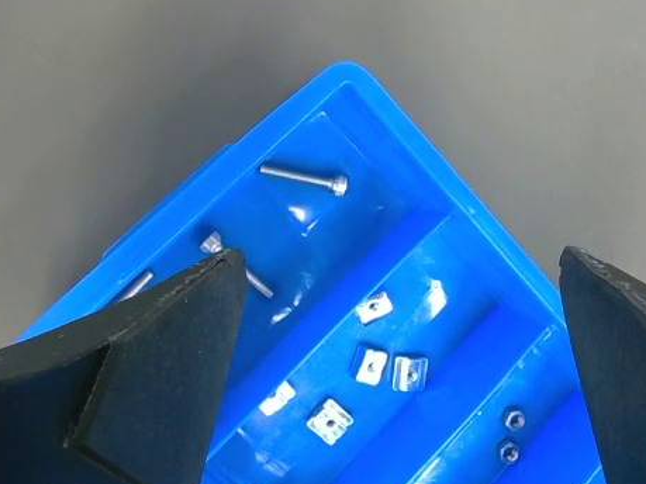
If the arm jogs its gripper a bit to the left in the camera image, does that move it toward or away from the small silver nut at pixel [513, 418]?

away from

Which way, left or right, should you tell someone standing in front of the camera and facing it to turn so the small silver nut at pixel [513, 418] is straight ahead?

left

